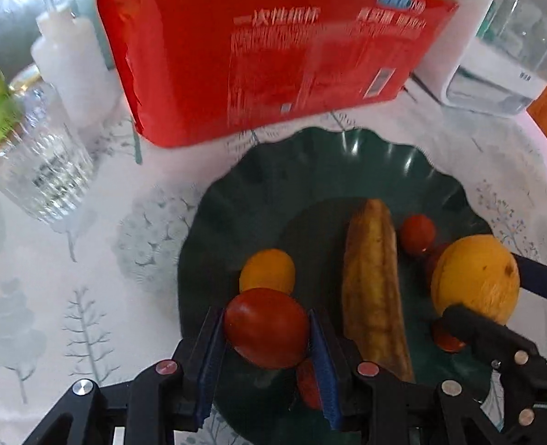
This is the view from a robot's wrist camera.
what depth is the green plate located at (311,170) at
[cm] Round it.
20 centimetres
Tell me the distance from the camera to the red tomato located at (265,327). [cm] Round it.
10 centimetres
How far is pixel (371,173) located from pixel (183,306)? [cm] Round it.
17 centimetres
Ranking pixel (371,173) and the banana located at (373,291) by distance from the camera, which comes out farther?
Pixel (371,173)
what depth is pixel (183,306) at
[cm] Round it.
14 centimetres
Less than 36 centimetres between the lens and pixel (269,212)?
Yes
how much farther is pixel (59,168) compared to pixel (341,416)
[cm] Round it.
11 centimetres
